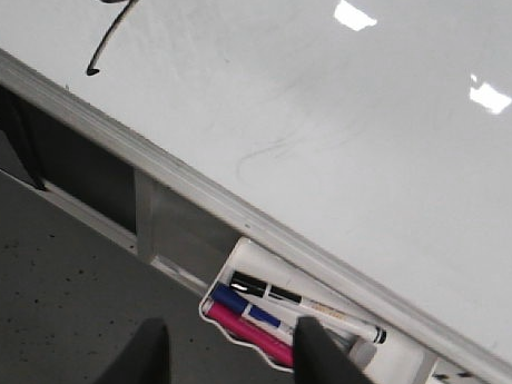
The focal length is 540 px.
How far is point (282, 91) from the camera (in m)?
0.301
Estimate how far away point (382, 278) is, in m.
0.327
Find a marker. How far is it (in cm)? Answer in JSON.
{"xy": [244, 283], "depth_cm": 47.8}
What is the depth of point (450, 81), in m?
0.271
